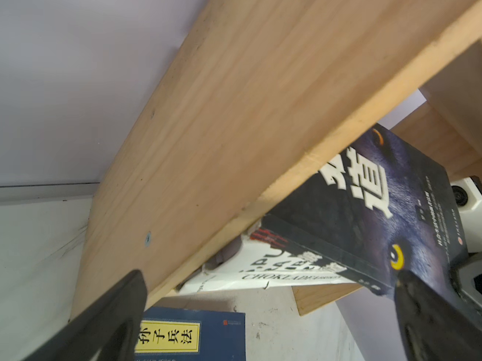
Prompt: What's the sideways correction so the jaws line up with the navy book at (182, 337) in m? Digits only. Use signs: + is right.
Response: -0.115

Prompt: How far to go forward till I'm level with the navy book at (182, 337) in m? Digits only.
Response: 0.123

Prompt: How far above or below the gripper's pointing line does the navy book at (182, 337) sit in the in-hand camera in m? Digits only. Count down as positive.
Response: 0.267

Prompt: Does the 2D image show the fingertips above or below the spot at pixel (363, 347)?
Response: above

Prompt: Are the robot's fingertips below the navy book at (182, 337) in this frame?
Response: no

